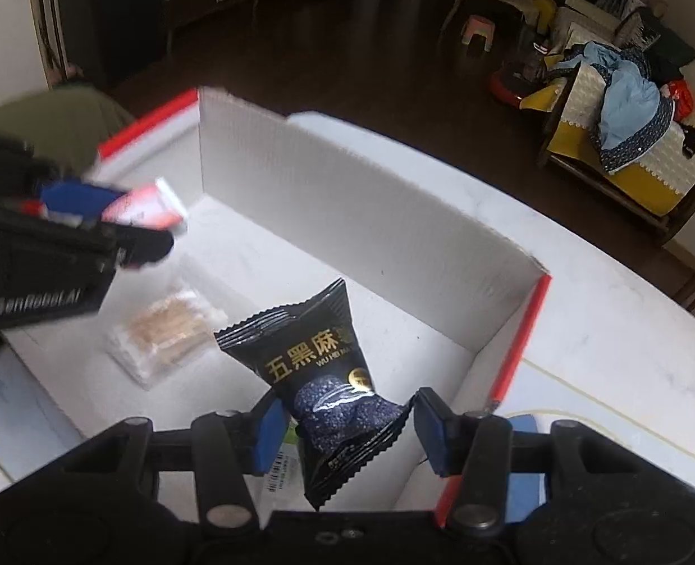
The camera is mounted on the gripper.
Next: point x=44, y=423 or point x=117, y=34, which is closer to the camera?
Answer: point x=44, y=423
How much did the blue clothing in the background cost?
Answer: The photo can't tell.
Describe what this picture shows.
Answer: A gripper holds a black snack packet with gold Chinese lettering over an open white box with red edges on a white table, while another black gripper on the left holds a small item and a cluttered room is in the background.
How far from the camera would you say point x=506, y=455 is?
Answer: 0.07 meters
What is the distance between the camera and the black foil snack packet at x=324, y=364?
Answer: 0.13 meters
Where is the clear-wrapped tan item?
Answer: It is in the open white box, to the left of the black packet.
